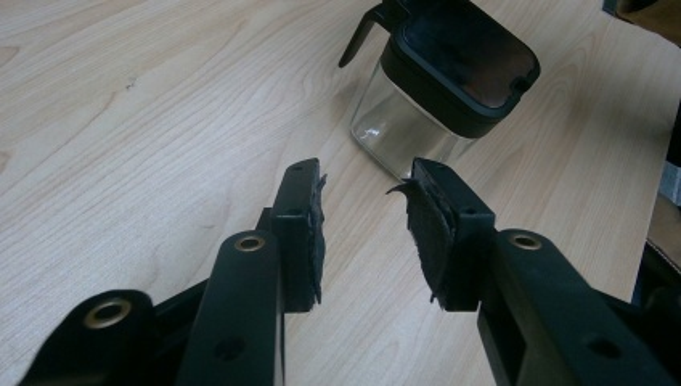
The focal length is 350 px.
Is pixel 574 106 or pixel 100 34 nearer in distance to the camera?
pixel 100 34

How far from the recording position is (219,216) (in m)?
0.203

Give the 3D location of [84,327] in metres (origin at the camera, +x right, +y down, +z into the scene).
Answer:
(-0.041, 0.021, 0.055)

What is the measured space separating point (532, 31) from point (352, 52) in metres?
0.258

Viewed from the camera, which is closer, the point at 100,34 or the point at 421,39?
the point at 421,39

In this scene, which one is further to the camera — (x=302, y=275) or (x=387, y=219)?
(x=387, y=219)

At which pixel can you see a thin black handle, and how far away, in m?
[358,39], 0.221 m

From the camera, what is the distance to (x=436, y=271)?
0.088 metres

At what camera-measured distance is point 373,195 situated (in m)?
0.235

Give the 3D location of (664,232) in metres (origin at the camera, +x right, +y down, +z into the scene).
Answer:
(0.293, 0.035, 0.314)

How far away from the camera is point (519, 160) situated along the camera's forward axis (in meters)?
0.285

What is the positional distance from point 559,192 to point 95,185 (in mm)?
326

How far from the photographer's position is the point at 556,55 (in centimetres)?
36.6

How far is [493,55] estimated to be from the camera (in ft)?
0.604

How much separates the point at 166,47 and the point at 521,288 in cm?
26.9

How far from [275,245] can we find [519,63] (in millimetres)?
175

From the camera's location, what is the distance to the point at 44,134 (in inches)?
7.78

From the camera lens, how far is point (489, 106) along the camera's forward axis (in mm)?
168
